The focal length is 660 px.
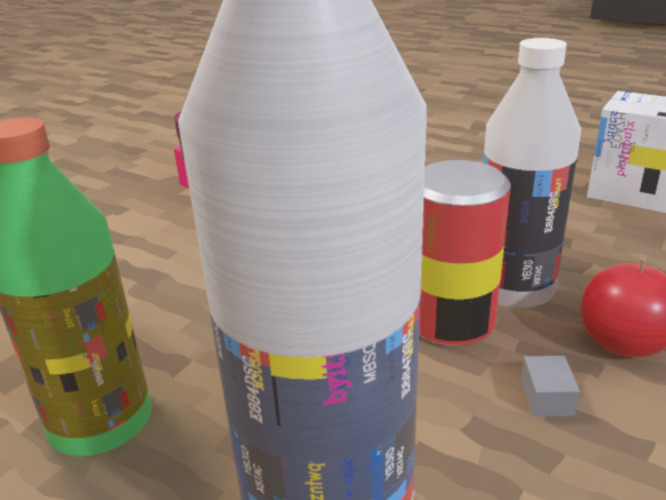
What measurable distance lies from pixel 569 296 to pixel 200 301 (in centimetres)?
29.9

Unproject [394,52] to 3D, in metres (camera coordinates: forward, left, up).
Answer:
(0.218, -0.020, 0.065)

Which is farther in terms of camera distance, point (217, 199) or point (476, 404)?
point (476, 404)

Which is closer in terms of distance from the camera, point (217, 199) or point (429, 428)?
point (217, 199)

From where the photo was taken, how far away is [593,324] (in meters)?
0.450

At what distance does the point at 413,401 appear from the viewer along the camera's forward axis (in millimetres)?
285

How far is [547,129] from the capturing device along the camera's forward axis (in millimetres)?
448

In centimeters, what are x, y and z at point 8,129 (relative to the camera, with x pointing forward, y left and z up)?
(32.8, 16.2, 6.0)

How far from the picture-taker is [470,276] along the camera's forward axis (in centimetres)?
44.4

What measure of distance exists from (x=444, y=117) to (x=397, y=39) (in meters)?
0.459

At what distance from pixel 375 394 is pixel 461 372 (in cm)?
21.5

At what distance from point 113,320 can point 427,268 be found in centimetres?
20.7

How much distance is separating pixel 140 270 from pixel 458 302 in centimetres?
29.2

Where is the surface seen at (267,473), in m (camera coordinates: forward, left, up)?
(0.277, 0.028, -0.094)

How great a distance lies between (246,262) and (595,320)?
30.8 cm

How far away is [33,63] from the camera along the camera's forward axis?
49.15 inches

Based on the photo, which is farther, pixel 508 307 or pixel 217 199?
pixel 508 307

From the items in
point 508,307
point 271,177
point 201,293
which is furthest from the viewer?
point 201,293

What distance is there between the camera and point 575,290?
53.6 cm

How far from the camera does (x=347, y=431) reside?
259 mm

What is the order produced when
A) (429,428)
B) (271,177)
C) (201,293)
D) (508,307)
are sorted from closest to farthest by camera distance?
(271,177), (429,428), (508,307), (201,293)

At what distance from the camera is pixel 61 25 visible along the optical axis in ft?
5.075

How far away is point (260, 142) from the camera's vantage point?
0.199m
